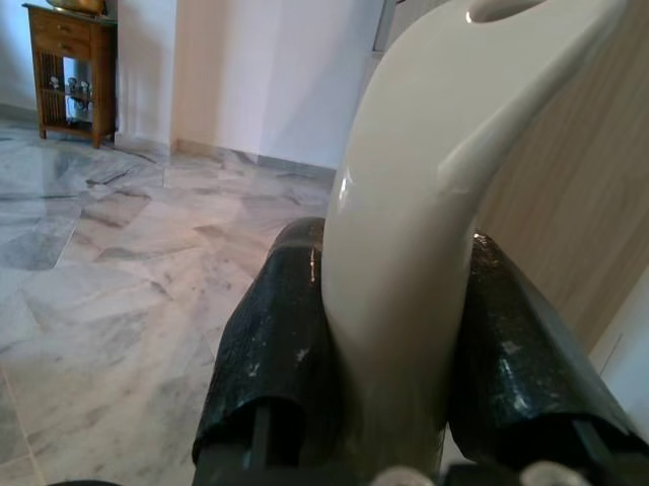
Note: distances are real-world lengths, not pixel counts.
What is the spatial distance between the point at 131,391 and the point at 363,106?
3.629ft

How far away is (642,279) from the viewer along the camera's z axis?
0.860 meters

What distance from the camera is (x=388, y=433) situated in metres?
0.062

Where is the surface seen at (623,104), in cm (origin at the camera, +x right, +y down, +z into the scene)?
(54.6, -24.2, 74.7)

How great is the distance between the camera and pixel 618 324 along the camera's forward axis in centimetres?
90.8

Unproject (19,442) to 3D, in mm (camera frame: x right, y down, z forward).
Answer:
(-611, 414, 827)

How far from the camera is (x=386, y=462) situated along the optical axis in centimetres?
6.5

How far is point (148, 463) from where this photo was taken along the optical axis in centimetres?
83.6

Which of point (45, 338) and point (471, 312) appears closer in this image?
point (471, 312)

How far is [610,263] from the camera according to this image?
84.6cm

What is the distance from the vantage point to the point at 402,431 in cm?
6.2

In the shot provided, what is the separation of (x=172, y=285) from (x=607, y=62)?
131.4 cm

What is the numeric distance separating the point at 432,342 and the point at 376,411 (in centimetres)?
1.4

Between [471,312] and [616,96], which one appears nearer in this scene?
[471,312]

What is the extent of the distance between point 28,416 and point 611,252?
1.270 meters

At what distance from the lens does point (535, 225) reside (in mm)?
816

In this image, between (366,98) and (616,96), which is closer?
(366,98)
